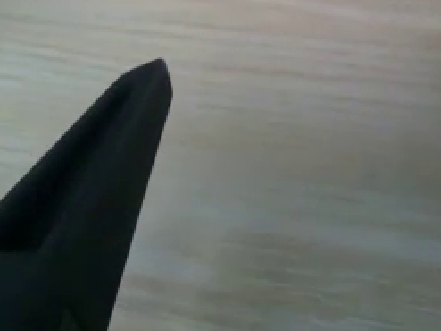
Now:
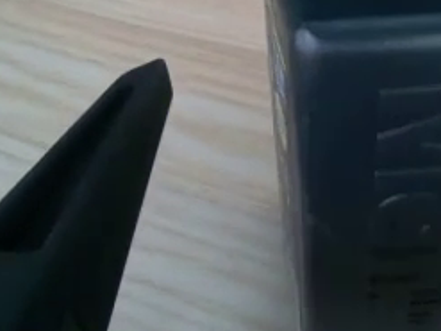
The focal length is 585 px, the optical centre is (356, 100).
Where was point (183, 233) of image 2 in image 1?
[371, 67]
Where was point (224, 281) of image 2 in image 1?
[424, 93]
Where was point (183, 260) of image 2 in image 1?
[381, 84]
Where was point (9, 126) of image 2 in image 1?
[174, 18]
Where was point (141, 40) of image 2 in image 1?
out of view
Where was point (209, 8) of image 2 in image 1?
out of view
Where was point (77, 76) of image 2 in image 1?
out of view
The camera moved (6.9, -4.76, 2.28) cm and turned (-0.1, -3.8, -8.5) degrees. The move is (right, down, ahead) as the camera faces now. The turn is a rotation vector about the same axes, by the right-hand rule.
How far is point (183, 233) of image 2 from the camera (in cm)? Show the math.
In image 1: (371, 67)
Lens distortion: small
Without the rotation = (371, 67) rotated by (0.1, 3.8, 8.5) degrees = (415, 71)
Shift in x = 415 - 183 = 232 px
Pixels from centre = 415 - 356 = 59 px
Depth = (focal length * move right - pixels from centre * move ahead) / shift = (585 * 6.9 - 59 * 2.28) / 232 = (4036.5 - 134.52) / 232 = 3901.98 / 232 = 16.8 cm
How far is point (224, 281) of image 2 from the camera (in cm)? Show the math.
In image 1: (424, 93)
Lens distortion: small
Without the rotation = (424, 93) rotated by (0.1, 3.8, 8.5) degrees = (464, 105)
Shift in x = 464 - 224 = 240 px
Pixels from centre = 464 - 356 = 108 px
Depth = (focal length * move right - pixels from centre * move ahead) / shift = (585 * 6.9 - 108 * 2.28) / 240 = (4036.5 - 246.24) / 240 = 3790.26 / 240 = 15.8 cm
